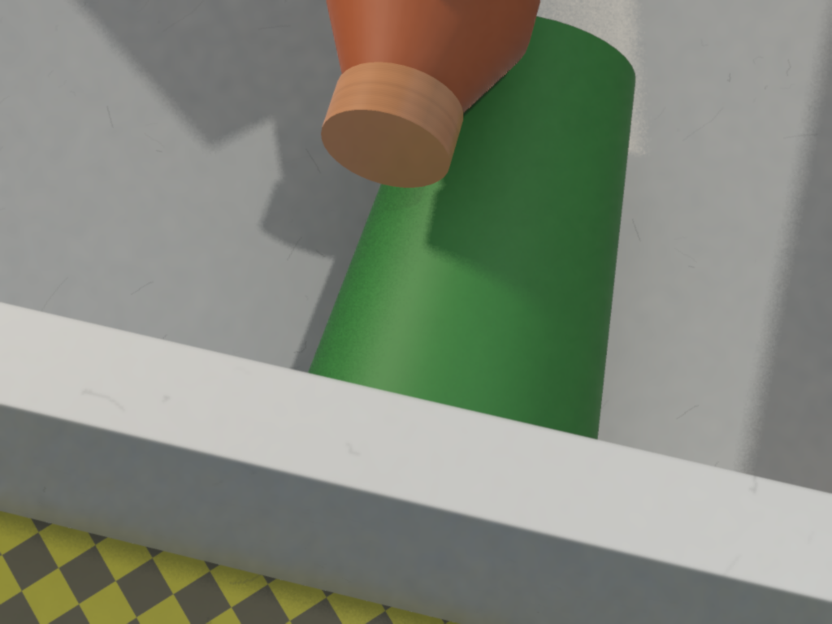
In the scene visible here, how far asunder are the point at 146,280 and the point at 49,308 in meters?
0.03

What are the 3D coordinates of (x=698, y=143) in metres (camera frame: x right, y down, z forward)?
(0.082, -0.049, 0.448)

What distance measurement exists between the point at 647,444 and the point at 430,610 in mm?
77

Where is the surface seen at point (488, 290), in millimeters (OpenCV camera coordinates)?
(17, -5, 362)

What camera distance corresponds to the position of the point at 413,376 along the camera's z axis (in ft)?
1.17

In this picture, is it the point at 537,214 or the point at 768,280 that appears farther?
the point at 768,280

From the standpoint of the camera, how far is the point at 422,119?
33.6 centimetres

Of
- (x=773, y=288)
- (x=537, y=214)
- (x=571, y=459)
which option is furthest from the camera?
(x=773, y=288)

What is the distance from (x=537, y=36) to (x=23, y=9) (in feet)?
0.56

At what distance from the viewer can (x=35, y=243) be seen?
44.8cm

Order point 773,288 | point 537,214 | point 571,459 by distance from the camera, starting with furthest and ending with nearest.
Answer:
1. point 773,288
2. point 537,214
3. point 571,459

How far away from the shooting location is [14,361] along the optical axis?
0.700 feet

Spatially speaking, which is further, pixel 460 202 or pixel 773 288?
pixel 773 288

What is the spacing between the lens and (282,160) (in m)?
0.45

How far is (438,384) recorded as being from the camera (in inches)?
13.93

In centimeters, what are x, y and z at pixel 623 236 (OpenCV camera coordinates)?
(5.9, -2.1, 44.1)

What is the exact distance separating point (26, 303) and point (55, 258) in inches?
0.60

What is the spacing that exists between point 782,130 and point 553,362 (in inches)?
5.08

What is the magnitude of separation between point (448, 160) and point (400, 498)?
0.496 feet

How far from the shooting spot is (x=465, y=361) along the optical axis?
356mm

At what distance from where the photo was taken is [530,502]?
20.5cm

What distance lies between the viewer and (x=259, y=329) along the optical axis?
43.9cm
